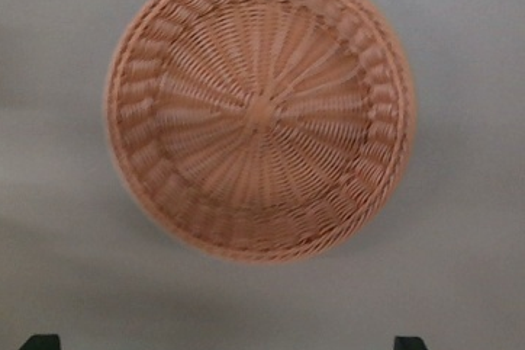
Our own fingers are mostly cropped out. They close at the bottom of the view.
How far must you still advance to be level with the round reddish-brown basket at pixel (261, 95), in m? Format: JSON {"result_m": 0.421}
